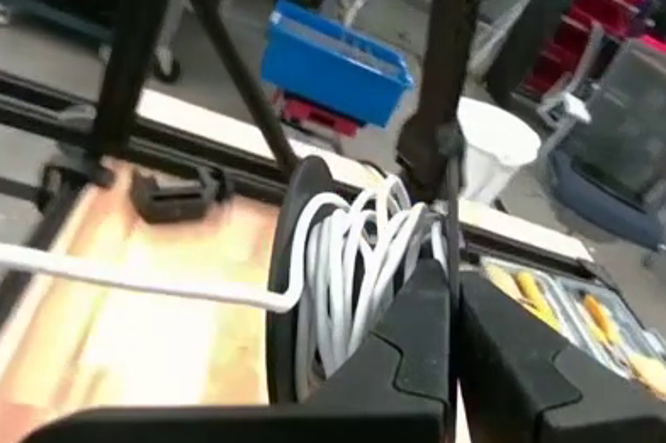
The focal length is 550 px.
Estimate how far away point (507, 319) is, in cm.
7.8
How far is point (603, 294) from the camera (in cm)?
81.3
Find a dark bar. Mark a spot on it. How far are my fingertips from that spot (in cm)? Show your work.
Where the fingertips would meet: pixel (453, 290), depth ~ 10.9 cm
Dark bar: pixel (138, 16), depth ~ 51.1 cm
Ahead = object depth - fingertip depth = 51.1 - 10.9 = 40.2 cm
Right of the fingertips ~ -25.5 cm
Down from the fingertips ~ -18.7 cm
Total distance = sqrt(ahead**2 + right**2 + down**2) = sqrt(40.2**2 + (-25.5)**2 + (-18.7)**2) = 51.1 cm
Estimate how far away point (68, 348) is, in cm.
38.8
